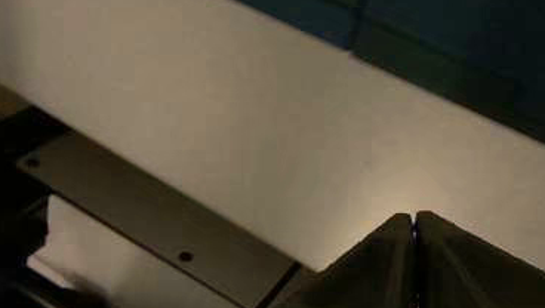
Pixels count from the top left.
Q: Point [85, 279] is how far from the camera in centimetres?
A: Close to 53.5 centimetres.
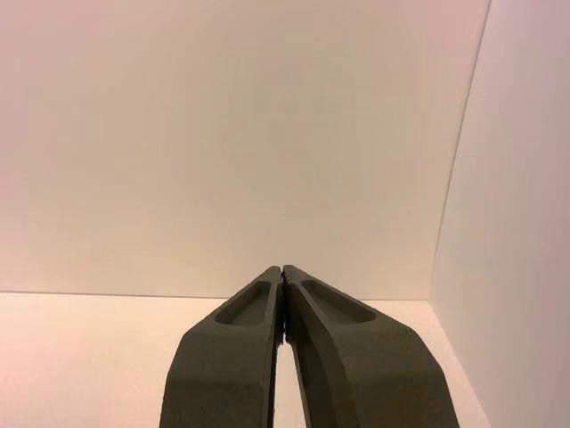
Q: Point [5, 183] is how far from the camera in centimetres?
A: Close to 59.3 centimetres.
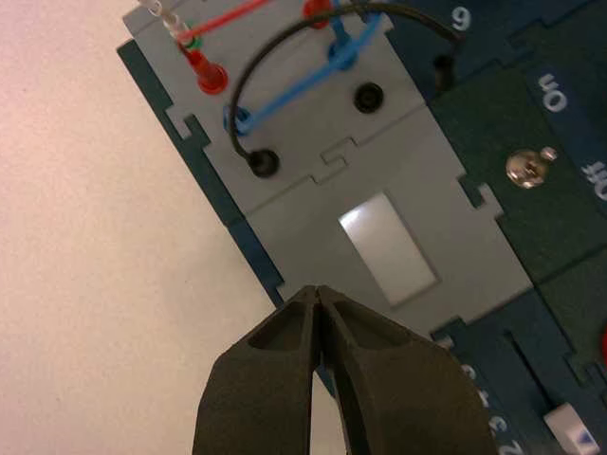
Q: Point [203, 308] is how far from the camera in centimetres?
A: Close to 28.5 centimetres.
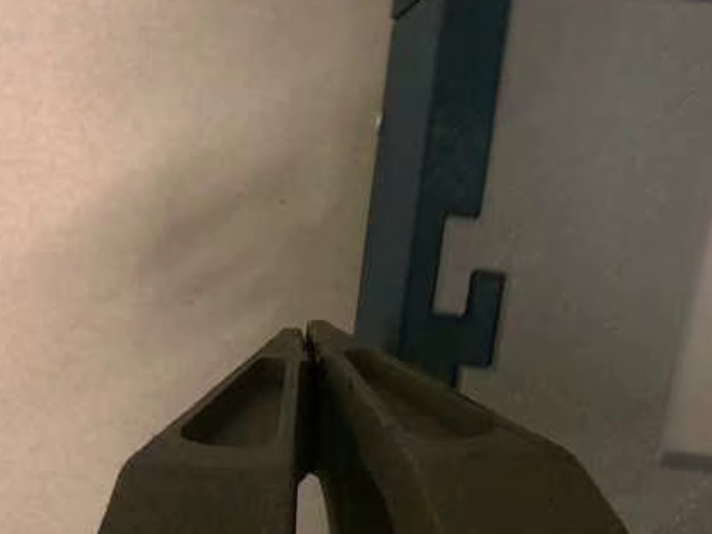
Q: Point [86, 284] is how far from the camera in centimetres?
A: Close to 19.4 centimetres.
